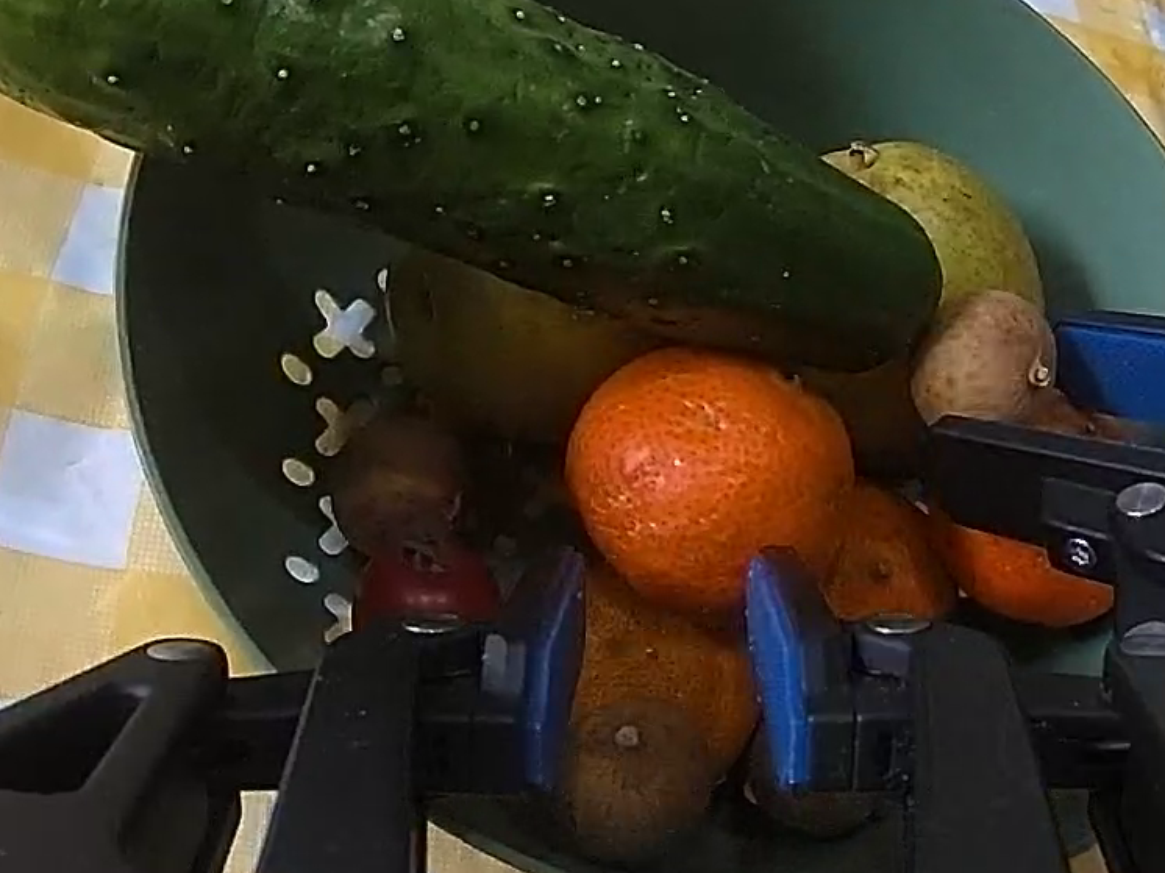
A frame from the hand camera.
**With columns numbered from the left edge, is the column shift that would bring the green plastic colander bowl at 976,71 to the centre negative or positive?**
negative

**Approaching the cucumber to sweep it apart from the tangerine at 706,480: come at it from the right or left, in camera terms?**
right

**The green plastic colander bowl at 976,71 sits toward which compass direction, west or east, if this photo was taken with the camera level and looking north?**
east

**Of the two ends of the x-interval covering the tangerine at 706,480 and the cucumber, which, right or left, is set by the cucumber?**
left

